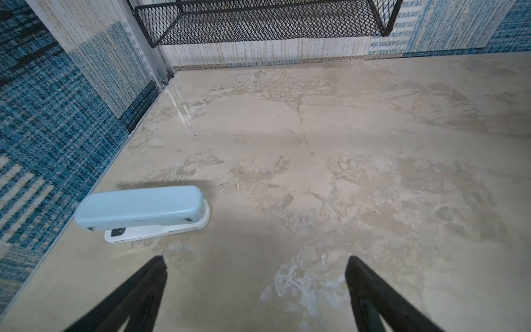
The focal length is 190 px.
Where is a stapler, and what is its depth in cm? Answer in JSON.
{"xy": [148, 212], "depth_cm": 16.2}
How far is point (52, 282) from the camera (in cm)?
17.4
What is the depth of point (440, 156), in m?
0.207
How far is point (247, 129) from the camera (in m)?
0.269
